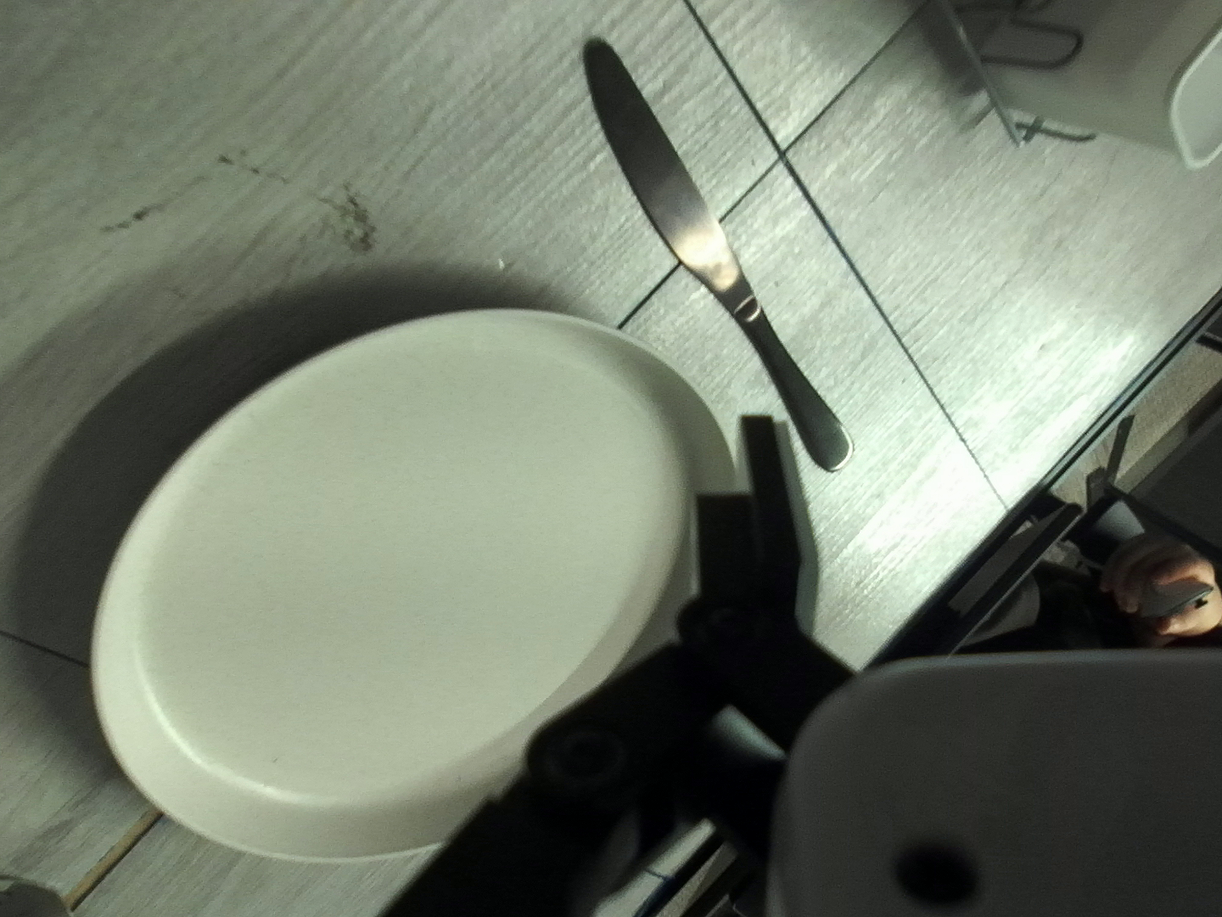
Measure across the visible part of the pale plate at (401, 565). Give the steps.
Physical size: about 24.1 cm
Edges: (149, 797), (642, 345)
Apparent size = sqrt((642 - 149)^2 + (797 - 345)^2) = 669 px
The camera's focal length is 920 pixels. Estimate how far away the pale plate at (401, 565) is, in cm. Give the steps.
Depth = focal length * physical size / apparent size = 920 * 24.1 / 669 = 33.1 cm
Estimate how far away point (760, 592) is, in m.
0.110
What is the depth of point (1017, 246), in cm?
47.0
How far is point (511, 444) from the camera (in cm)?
35.9
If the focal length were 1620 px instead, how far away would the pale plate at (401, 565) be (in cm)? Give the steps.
Depth = focal length * physical size / apparent size = 1620 * 24.1 / 669 = 58.4 cm
